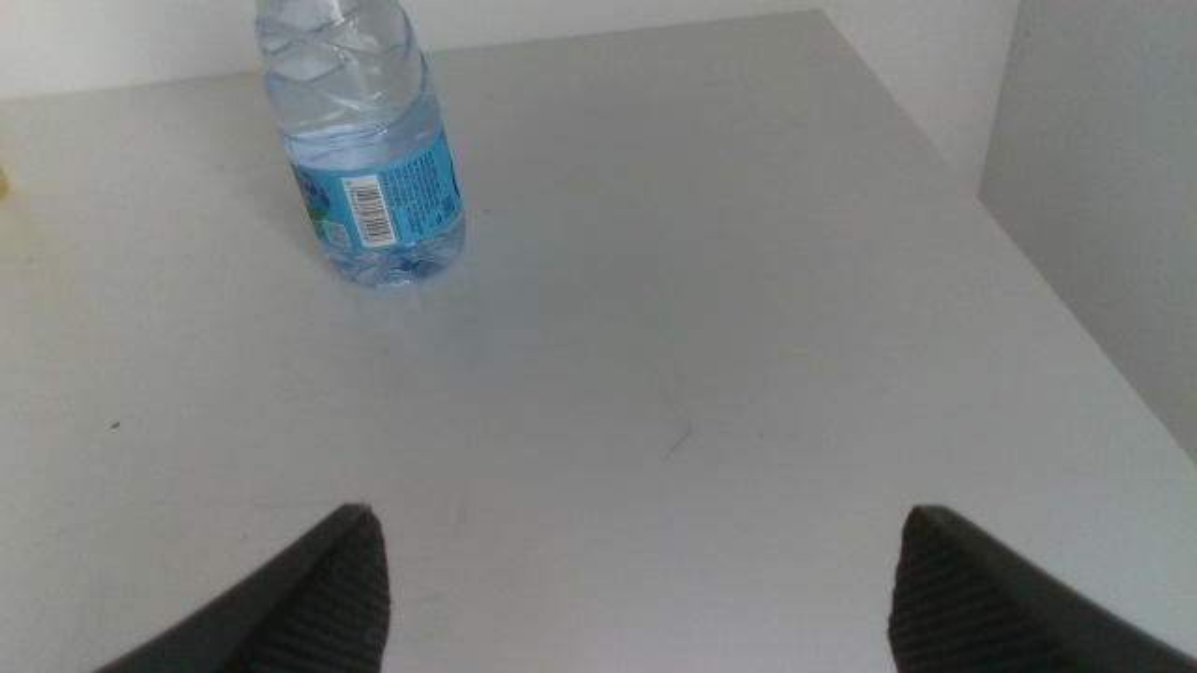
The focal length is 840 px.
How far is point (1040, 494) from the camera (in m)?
0.263
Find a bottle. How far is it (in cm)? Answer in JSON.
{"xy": [346, 81], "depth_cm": 32.7}
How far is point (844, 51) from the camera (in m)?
0.559
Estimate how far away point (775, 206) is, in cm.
41.2
